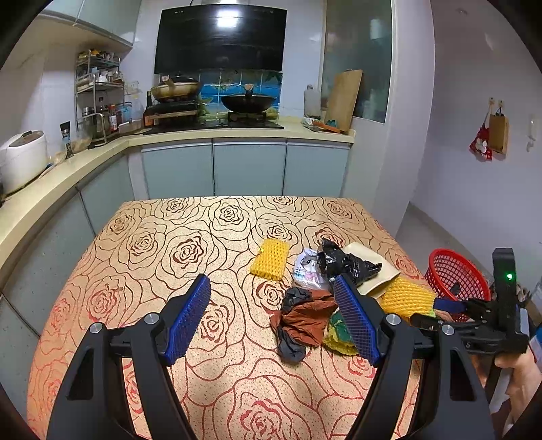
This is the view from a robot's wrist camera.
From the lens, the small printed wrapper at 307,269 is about 28.2 centimeters away.
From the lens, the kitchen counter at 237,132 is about 89.8 centimeters away.
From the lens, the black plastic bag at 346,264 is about 25.2 centimeters away.
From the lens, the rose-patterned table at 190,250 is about 33.7 centimeters away.
